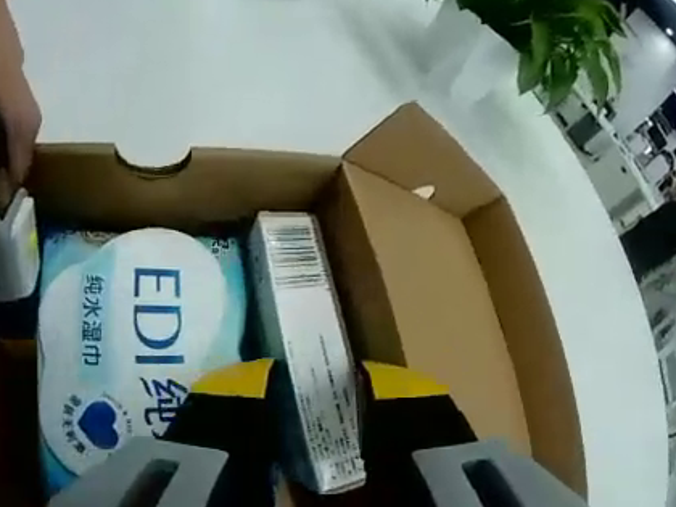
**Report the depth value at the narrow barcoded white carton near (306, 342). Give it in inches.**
4.8 in

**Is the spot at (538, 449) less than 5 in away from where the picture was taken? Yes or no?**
no

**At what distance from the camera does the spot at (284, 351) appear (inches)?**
4.6 in

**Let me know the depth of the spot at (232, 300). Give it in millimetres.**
123 mm

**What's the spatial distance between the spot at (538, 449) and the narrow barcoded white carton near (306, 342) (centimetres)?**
20.2 cm

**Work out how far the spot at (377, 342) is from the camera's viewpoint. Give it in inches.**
4.7 in

